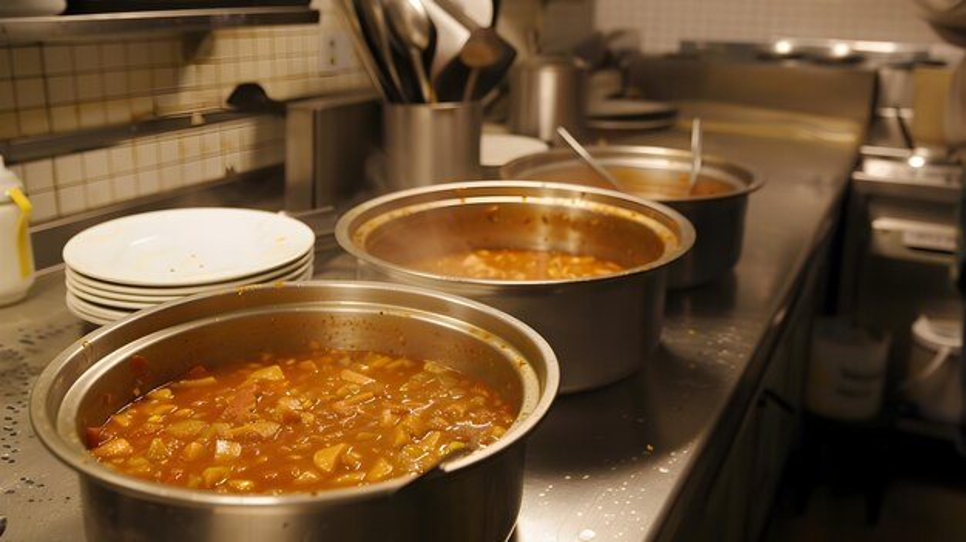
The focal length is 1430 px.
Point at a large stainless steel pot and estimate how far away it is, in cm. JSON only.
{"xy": [536, 221], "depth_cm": 160.4}
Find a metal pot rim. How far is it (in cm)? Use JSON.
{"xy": [261, 499], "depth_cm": 97.5}
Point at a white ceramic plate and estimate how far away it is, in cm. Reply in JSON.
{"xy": [187, 246], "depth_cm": 150.8}
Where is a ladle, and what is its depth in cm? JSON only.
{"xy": [695, 155], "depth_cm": 183.0}
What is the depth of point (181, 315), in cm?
122.8
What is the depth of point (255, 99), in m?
1.889
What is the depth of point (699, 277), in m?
1.622
